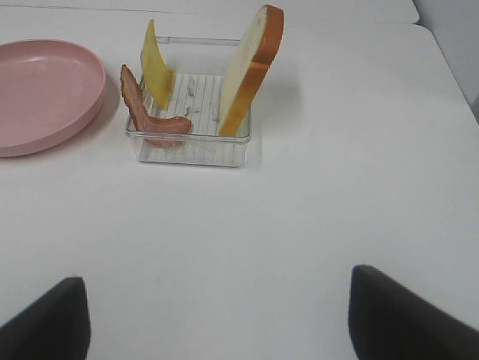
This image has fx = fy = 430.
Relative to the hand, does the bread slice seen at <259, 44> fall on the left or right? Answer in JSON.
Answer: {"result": "right"}
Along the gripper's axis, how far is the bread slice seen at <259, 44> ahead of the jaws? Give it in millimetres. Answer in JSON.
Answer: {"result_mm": 343}
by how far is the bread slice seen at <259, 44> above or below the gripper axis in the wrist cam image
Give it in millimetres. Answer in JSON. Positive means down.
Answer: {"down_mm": -54}
